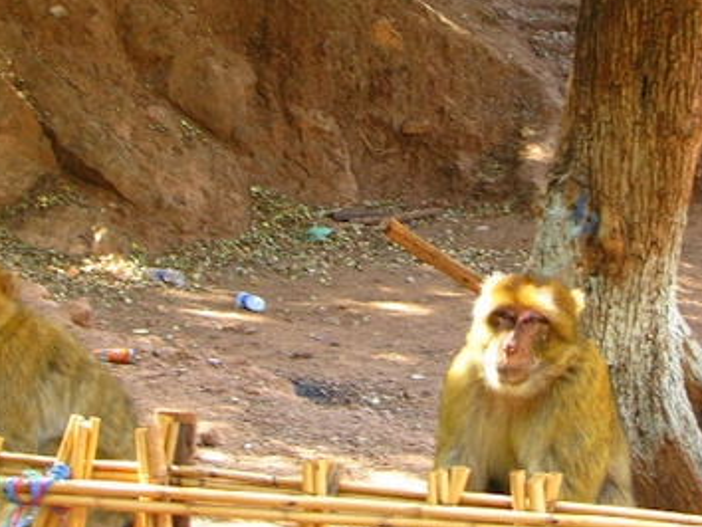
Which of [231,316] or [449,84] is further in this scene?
[449,84]

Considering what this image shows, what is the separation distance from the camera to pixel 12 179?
37.8ft

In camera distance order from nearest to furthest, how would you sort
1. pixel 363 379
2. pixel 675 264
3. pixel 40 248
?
1. pixel 675 264
2. pixel 363 379
3. pixel 40 248

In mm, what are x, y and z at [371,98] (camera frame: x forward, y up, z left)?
(14782, 1941, -245)

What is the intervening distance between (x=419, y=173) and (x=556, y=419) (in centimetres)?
1060

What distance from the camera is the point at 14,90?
11.9m

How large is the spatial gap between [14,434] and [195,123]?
8.81m

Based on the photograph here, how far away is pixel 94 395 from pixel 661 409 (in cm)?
261

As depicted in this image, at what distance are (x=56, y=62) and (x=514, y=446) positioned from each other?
30.1 ft

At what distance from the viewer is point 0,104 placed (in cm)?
1170

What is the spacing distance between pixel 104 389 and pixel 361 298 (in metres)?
6.60

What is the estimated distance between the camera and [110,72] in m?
12.9

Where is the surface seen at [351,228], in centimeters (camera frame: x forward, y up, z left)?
(1330, 37, -1)

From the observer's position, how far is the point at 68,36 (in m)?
12.7

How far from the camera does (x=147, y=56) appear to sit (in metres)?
13.4

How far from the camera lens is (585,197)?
5.78 metres

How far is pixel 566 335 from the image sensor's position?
4.33 meters

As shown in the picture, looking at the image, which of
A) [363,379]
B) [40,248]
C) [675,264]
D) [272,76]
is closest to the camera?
[675,264]

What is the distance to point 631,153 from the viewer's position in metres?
5.65

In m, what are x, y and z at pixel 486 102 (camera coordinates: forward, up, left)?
(15.25, 1.96, -1.65)

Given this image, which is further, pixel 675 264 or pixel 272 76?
pixel 272 76

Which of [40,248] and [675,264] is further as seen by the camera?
[40,248]

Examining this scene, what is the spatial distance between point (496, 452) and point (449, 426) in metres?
0.19
